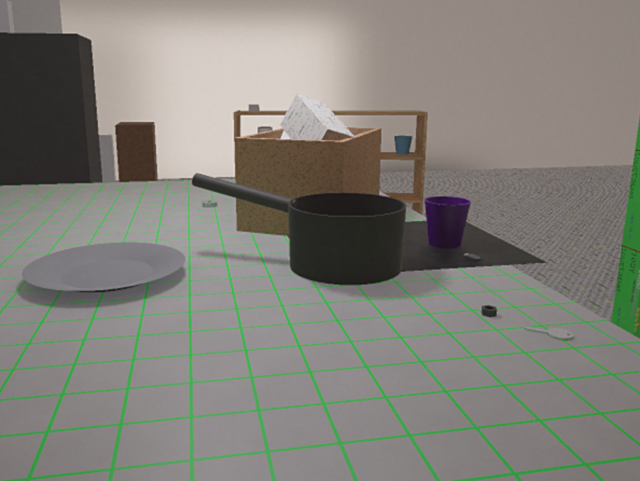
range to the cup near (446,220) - 0.93 meters
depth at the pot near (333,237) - 0.76 meters
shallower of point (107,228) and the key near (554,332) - the key near (554,332)
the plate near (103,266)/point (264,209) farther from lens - point (264,209)
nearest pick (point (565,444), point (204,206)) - point (565,444)
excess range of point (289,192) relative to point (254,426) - 0.53 meters
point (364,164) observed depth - 1.09 meters
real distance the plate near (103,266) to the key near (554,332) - 0.60 meters
